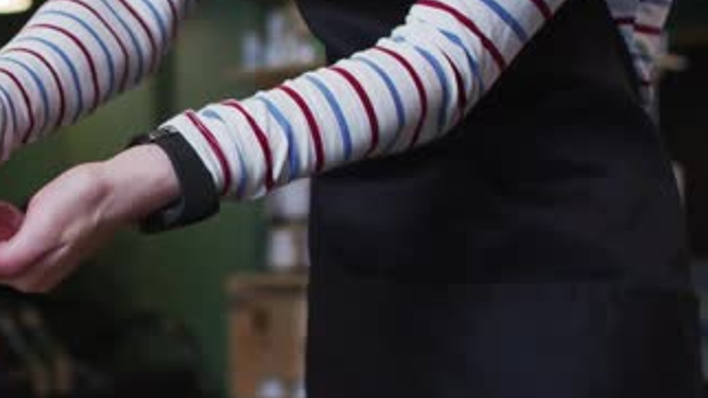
(1) Is the wristwatch at (187, 179)'s width under 0.3ft? True or false?
Solution: True
(2) Please report the distance between the lens and the wristwatch at (187, 179). (in feet) Number only.
Solution: 4.6
